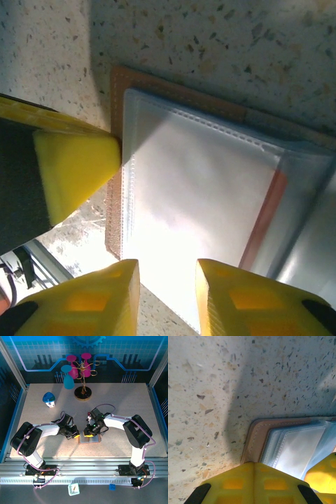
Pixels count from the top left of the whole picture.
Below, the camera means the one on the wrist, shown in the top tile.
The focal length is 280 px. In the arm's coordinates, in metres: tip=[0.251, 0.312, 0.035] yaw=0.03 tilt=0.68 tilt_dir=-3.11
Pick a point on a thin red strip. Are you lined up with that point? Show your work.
Thin red strip: at (261, 219)
Spot straight below the gripper: (194, 246)
Error right in the picture ≈ 0.023 m
Error up in the picture ≈ 0.023 m
Picture right, in the arm's axes = (cos(yaw), sin(yaw)) = (cos(0.03), sin(0.03)) = (1.000, 0.030)
Picture up, in the arm's axes = (-sin(yaw), cos(yaw)) = (-0.030, 1.000)
Move = error right · picture right + error up · picture up = 0.023 · (1.000, 0.030) + 0.023 · (-0.030, 1.000) = (0.022, 0.024) m
New position = tip + move = (0.251, 0.312) + (0.022, 0.024) = (0.273, 0.336) m
Distance to move = √(0.022² + 0.024²) = 0.033 m
Lined up (within 0.02 m)? 0.033 ≥ 0.02, so no
